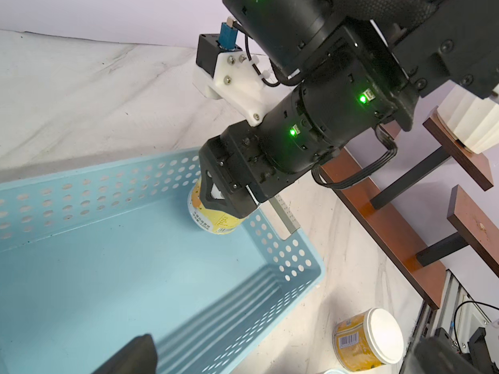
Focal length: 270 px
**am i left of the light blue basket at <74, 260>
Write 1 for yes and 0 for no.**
0

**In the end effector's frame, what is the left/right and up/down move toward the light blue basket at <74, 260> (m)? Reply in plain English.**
Aligning the claw with the light blue basket at <74, 260> in the tool frame takes 0.217 meters left and 0.087 meters down.

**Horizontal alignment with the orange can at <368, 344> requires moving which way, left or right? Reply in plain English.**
To line up with the orange can at <368, 344>, the gripper must shift right.

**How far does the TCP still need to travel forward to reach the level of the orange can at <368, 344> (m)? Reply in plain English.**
Depth-wise, along the approach, the orange can at <368, 344> lies in front of the fingers by 0.170 meters.

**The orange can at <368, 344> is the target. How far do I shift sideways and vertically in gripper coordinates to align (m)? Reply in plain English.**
To center the orange can at <368, 344> on the tool axis, the gripper moves 0.104 meters right and 0.226 meters down.

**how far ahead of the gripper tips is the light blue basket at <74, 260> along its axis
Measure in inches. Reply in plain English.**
Along where the gripper points, the separation between its tips and the light blue basket at <74, 260> is 6.2 inches.

